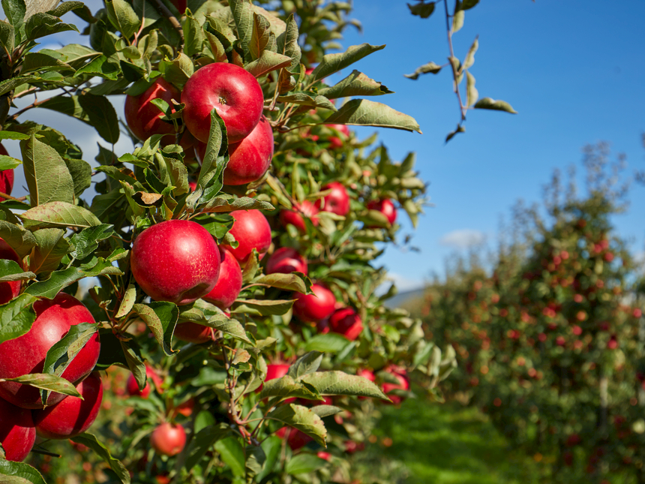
Give me the depth of the red apple at column 37, row 350. I need it in m. Roughly is fine. Just the number.
0.38
Distance of the green leaf at column 373, row 116 from the lens (m)? Roughly is fine. Just the number.
0.50
Depth estimate for the surface at column 3, row 425, please. I need it in m. Roughly is fine. Just the number.
0.39
How far back from the lens is the surface at column 244, row 90 (m)? Roughly is fine. Just the number.
0.43
What's the camera depth reading for the surface at column 119, row 26 (m)? Roughly is fine. Just the number.
0.47
Determine the distance from the red apple at column 37, row 350 to the green leaf at column 373, row 116. I need it in m. Roughly is fine. Just the number.
0.30
What's the distance from my viewpoint to the surface at column 251, row 163 (m)? Roughly is fine. Just the number.
0.46
What distance is there between the surface at column 3, row 425 and the surface at column 244, row 90 (m)? Roughly is fine. Just the number.
0.28
